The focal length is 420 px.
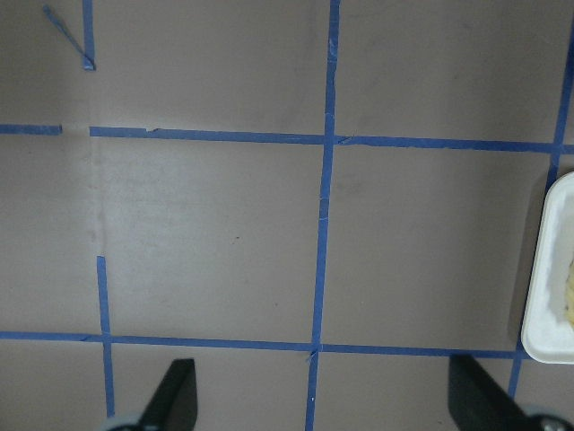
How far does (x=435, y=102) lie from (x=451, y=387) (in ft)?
1.13

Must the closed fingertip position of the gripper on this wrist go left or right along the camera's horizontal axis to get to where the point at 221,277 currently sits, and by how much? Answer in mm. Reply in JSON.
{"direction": "left", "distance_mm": 88}

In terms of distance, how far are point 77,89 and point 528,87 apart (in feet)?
1.50

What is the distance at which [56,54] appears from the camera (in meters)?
0.42

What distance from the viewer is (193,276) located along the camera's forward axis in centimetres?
47.0

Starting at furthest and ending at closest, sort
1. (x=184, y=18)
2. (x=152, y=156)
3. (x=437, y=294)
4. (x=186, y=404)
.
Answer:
1. (x=437, y=294)
2. (x=152, y=156)
3. (x=184, y=18)
4. (x=186, y=404)

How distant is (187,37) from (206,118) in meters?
0.08

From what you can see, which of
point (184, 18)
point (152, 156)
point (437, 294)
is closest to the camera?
point (184, 18)

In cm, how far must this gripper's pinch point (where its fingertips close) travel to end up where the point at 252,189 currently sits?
30.4

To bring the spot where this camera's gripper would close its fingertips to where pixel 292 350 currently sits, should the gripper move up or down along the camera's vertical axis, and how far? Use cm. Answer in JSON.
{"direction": "down", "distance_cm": 10.0}

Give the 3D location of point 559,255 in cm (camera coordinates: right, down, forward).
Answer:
(29.7, 4.4, 45.7)

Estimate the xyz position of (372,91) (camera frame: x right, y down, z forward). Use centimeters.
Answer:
(8.5, -12.6, 42.3)

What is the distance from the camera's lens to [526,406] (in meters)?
0.50

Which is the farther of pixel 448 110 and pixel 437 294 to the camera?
pixel 437 294

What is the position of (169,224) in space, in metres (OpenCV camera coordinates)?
(-0.131, 0.009, 0.456)

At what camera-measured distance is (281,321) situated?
0.48 metres

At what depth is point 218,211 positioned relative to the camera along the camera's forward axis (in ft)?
1.49

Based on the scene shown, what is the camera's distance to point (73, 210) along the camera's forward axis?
454 millimetres

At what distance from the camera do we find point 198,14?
0.41 m

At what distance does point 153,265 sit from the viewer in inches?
18.40

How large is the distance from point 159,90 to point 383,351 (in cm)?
38.0

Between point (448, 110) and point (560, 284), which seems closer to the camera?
point (448, 110)

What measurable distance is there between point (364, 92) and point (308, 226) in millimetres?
151

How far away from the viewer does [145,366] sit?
496mm

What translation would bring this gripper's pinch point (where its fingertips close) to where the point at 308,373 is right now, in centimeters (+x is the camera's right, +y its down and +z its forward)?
(1.2, 13.0, 33.4)

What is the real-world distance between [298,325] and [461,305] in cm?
18.7

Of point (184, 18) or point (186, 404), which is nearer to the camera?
point (186, 404)
